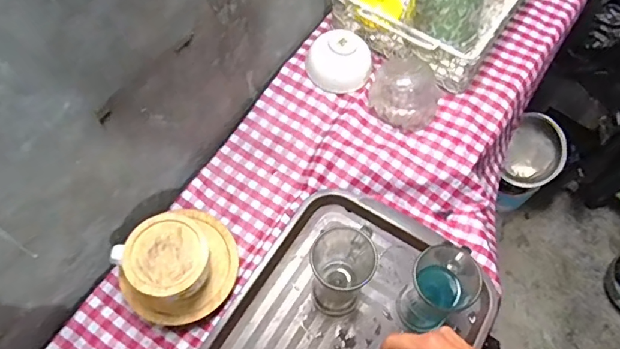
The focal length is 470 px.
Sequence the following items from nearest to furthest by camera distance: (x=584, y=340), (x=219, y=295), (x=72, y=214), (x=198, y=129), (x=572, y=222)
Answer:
1. (x=72, y=214)
2. (x=219, y=295)
3. (x=198, y=129)
4. (x=584, y=340)
5. (x=572, y=222)

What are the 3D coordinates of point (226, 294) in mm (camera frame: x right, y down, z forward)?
(-110, 159, 616)

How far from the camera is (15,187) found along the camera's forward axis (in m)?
0.449

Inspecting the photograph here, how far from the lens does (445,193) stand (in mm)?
708

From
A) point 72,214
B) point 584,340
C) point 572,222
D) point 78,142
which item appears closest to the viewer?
point 78,142

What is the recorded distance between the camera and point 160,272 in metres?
0.549

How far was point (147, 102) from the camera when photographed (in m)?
0.551

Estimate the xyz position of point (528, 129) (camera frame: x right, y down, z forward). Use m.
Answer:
(0.616, -0.127, 1.325)

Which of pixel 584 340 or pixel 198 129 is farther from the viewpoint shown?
pixel 584 340

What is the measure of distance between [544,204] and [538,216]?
0.048 meters

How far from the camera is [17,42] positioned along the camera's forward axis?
14.95 inches

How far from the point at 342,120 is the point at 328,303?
27.9 cm

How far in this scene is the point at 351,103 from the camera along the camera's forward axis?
754mm

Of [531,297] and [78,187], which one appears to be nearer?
[78,187]

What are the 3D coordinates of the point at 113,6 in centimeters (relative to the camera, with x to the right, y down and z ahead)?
(-18.2, -15.6, 44.0)

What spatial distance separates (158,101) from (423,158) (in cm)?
38.5

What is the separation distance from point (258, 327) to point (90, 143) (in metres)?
0.312

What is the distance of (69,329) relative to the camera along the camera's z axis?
2.009ft

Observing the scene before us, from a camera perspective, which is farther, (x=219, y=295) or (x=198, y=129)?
(x=198, y=129)

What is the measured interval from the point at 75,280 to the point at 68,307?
44 mm

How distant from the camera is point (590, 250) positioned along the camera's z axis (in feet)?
4.569

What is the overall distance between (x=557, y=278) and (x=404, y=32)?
3.310 ft

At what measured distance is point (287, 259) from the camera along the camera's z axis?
2.200 feet
